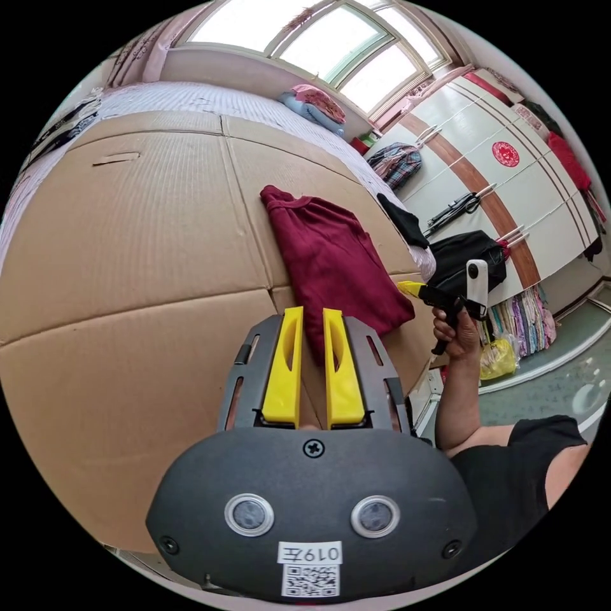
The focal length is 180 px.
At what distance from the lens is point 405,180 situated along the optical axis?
80.17 inches

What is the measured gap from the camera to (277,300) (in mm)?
286

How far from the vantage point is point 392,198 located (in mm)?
1336

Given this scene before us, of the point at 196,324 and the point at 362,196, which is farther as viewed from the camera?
the point at 362,196

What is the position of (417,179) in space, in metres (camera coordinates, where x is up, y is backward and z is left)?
(1.944, -1.963, -1.628)

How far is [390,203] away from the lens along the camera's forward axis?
1.058 metres

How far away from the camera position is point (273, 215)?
329 mm

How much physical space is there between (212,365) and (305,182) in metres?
0.595

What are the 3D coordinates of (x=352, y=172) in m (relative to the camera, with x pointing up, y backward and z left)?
(0.972, -1.027, -0.311)

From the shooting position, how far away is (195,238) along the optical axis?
238mm

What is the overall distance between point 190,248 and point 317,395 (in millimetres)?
298

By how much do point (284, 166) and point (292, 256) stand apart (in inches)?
17.10

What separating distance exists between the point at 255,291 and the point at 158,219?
8.30 inches

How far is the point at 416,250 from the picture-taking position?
1.059m

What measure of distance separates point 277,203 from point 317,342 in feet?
0.941

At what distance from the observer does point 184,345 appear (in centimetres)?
18.4

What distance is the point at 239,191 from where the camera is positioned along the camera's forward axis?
1.084ft

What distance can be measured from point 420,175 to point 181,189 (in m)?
3.084

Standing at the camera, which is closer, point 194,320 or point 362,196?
point 194,320

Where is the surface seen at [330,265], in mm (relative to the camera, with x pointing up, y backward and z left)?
(89, -353, -43)

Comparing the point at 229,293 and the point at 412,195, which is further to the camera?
the point at 412,195

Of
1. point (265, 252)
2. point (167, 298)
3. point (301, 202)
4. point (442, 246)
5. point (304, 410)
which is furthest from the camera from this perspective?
point (442, 246)

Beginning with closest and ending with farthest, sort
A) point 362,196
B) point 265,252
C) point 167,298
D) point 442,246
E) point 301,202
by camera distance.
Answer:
1. point 167,298
2. point 265,252
3. point 301,202
4. point 362,196
5. point 442,246
